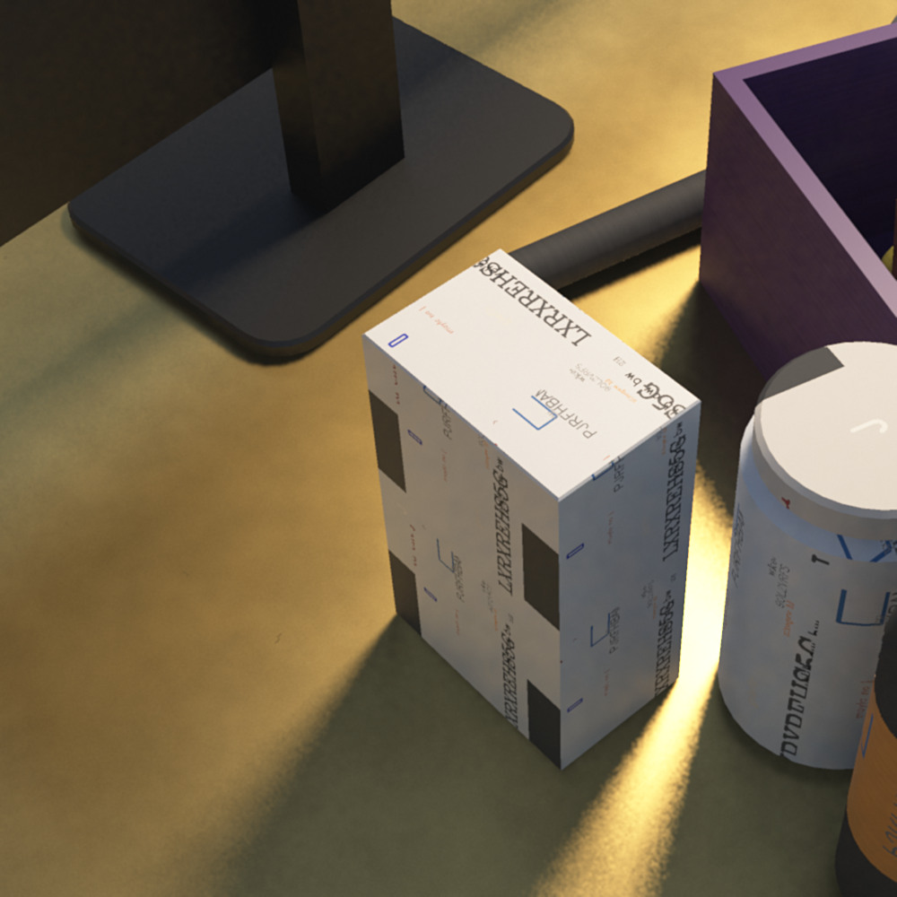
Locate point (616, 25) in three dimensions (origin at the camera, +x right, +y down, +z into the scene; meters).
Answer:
(0.091, -0.229, 0.994)

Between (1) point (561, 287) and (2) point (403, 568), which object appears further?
(1) point (561, 287)

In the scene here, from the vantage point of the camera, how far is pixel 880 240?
0.87 m

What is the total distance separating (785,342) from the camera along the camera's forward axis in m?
0.78

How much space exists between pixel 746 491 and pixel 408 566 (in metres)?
0.15

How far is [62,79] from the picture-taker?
29.72 inches

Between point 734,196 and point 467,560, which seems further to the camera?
point 734,196

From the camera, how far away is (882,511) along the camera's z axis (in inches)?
22.60

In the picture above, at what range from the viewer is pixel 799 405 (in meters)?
0.60

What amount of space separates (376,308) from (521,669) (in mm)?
249

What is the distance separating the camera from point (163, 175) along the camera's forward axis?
36.08 inches

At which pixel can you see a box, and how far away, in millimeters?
(534, 500), 585 millimeters

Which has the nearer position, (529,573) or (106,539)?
(529,573)

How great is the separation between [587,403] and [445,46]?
42.9cm

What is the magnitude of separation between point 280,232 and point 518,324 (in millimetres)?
289

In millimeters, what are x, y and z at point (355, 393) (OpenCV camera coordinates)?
(-42, -25, 826)

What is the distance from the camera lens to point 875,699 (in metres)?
0.57

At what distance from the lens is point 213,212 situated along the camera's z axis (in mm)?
896
